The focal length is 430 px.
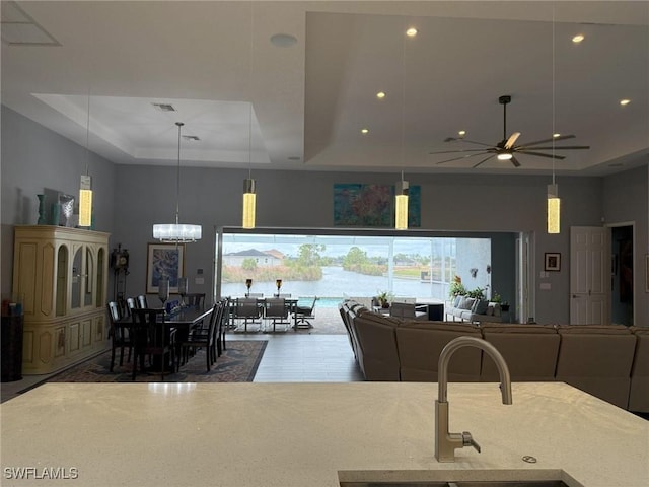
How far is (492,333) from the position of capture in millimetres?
4289

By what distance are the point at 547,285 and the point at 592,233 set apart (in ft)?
4.71

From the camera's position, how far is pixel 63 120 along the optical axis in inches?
234

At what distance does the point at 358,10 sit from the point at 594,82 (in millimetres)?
3627

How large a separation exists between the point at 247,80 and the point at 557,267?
24.9ft

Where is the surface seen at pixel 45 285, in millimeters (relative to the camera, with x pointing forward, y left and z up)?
(5703, 3701, -558)

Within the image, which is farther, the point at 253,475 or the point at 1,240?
the point at 1,240

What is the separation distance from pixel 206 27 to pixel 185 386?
270 centimetres

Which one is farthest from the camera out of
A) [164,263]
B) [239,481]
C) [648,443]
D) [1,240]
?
[164,263]

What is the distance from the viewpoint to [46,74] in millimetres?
4344

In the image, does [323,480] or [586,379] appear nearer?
[323,480]

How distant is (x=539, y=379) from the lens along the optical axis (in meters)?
4.28

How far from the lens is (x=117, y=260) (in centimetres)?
818

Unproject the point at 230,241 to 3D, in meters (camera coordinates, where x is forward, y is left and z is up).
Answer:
(13.68, 2.98, 0.05)

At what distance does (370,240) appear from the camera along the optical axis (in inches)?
577

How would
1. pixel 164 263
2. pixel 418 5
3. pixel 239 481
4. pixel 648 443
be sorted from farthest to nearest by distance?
pixel 164 263 → pixel 418 5 → pixel 648 443 → pixel 239 481

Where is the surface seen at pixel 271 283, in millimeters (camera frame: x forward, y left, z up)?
(14281, 1766, -1329)

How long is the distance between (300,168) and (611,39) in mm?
5714

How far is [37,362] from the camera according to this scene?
5.65m

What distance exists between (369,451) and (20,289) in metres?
5.94

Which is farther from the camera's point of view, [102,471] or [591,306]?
[591,306]

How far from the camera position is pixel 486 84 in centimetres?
520

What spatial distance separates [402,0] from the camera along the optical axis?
9.49 ft
